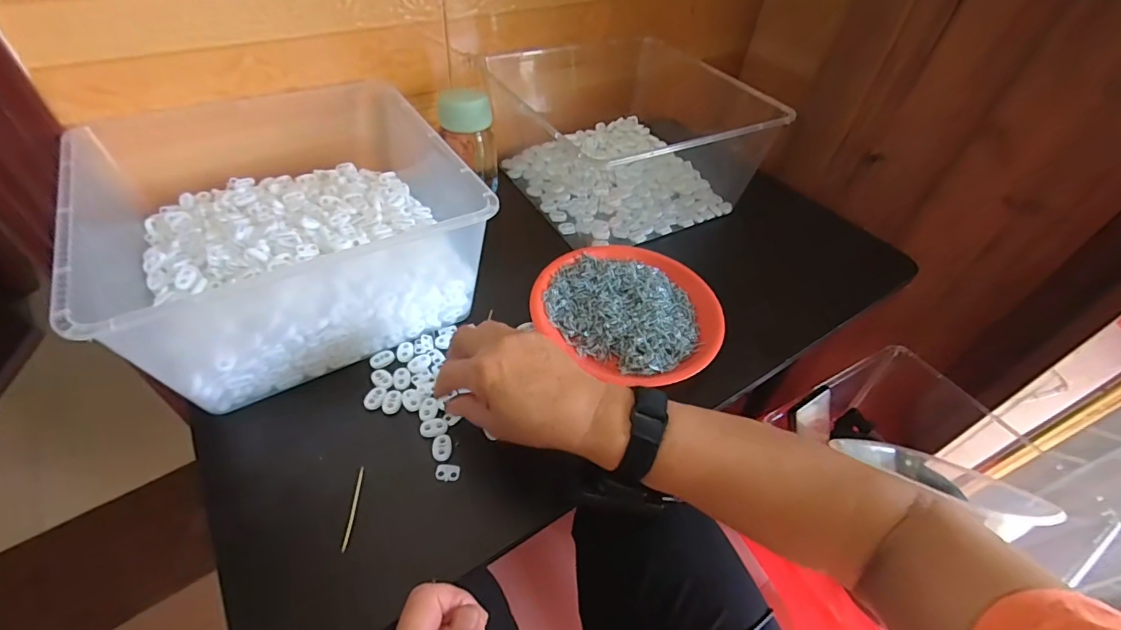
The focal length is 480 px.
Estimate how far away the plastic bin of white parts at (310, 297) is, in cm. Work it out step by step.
Opposite edges: (56, 207), (499, 207)
True size ≈ 44.3 cm
Apparent size = 499 − 56 = 443 px
Distance = focal length × true size / apparent size = 480 × 44.3 / 443 = 48.0 cm
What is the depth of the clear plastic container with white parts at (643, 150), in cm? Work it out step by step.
Opposite edges: (494, 121), (794, 121)
True size ≈ 42.7 cm
Apparent size = 794 − 494 = 300 px
Distance = focal length × true size / apparent size = 480 × 42.7 / 300 = 68.3 cm
